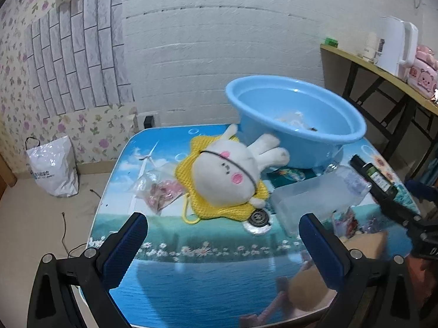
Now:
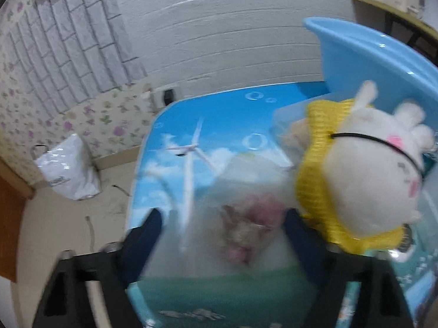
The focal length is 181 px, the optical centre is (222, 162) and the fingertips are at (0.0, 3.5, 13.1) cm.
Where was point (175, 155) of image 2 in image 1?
[138, 159]
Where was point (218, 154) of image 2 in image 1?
[159, 161]
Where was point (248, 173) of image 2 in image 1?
[170, 170]
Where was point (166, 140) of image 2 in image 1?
[135, 151]
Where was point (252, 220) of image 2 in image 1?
[164, 191]
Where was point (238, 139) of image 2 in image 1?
[173, 155]
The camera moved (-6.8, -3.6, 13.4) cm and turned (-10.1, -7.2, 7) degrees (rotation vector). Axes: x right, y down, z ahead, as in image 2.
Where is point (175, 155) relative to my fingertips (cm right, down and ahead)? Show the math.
In image 1: (138, 159)
Lens distortion: too large to triangulate
Depth by eye ≈ 17.9 cm
Right of the camera ≈ -4.8 cm
Down from the camera ≈ -0.7 cm
Offset = (right, down, depth) − fingertips = (-4.8, -0.7, 17.9) − (0.0, 3.5, 13.1) = (-4.8, -4.2, 4.8) cm
Between the fingers? no
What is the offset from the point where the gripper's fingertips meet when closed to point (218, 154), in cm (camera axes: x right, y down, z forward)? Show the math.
In image 1: (159, 161)
Lens distortion: too large to triangulate
Depth by eye ≈ 17.0 cm
Right of the camera = (x − centre x) × depth / focal length = (218 − 222) × 17.0 / 181 = -0.4 cm
Down from the camera = (y − centre y) × depth / focal length = (154 − 162) × 17.0 / 181 = -0.8 cm
Offset = (right, down, depth) − fingertips = (-0.4, -0.8, 17.0) − (0.0, 3.5, 13.1) = (-0.4, -4.3, 3.9) cm
Between the fingers? no
